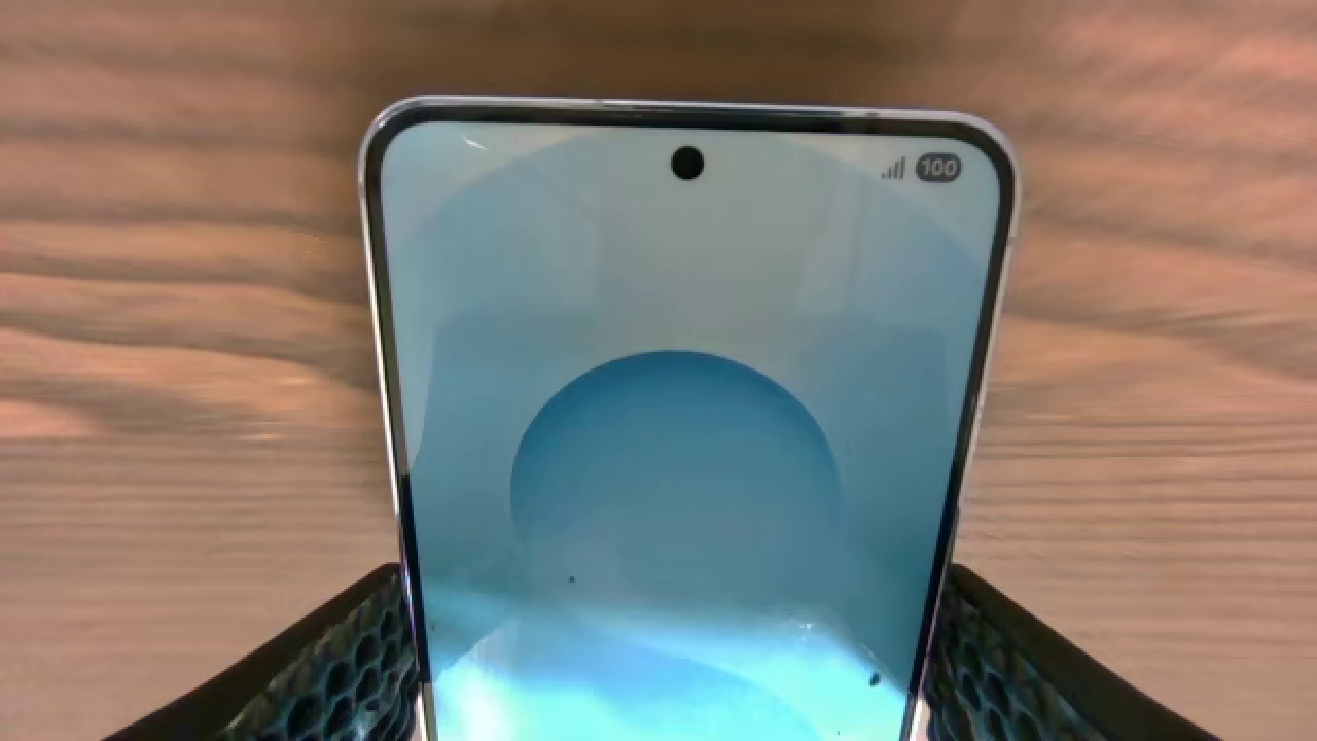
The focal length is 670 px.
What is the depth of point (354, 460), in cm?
11.8
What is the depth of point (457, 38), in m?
0.10
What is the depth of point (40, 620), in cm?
12.5
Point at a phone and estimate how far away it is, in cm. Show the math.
Position in the image: (688, 280)
Edges: (385, 418), (976, 418)
Apparent span = 976 - 385 = 591 px
True span: about 7.1 cm
Depth = focal length * true span / apparent span = 670 * 7.1 / 591 = 8.0 cm
